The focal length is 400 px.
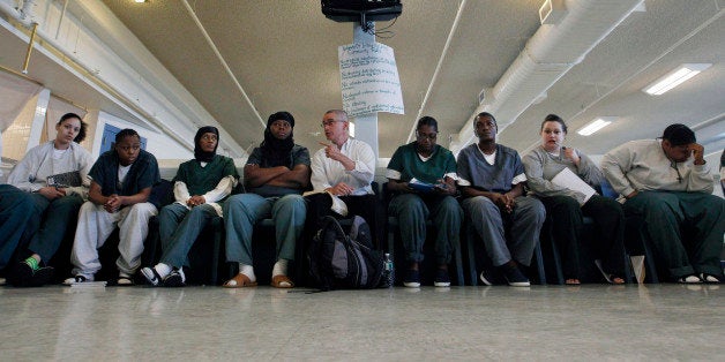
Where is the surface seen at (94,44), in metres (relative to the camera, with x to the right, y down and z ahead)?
(-3.56, -1.81, 5.33)

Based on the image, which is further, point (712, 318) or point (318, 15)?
point (318, 15)

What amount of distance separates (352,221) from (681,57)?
263 inches

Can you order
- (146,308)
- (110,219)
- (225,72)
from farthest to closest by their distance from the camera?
(225,72)
(110,219)
(146,308)

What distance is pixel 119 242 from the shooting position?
2506 millimetres

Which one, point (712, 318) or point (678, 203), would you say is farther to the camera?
point (678, 203)

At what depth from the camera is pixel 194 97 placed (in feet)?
25.4

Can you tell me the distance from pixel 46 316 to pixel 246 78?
641 centimetres

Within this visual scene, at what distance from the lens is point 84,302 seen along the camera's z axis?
1292mm

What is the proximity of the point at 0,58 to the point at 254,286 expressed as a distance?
15.7 ft

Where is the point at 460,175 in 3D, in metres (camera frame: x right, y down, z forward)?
(0.67, -0.04, 2.78)

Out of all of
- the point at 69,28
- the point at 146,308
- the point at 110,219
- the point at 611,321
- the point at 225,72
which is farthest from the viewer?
the point at 225,72

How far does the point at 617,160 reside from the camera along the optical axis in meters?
2.86

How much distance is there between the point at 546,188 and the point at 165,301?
7.72 ft

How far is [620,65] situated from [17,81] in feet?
27.9

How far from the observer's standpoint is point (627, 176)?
2.86m

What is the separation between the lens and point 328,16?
3010 millimetres

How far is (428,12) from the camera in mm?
5133

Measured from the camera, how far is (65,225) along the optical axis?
251 cm

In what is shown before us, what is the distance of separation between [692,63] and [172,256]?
25.6 feet

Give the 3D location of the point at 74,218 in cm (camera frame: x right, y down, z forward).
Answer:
(-187, 24, 261)

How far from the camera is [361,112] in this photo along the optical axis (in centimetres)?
291

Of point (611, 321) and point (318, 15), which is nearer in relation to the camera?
point (611, 321)
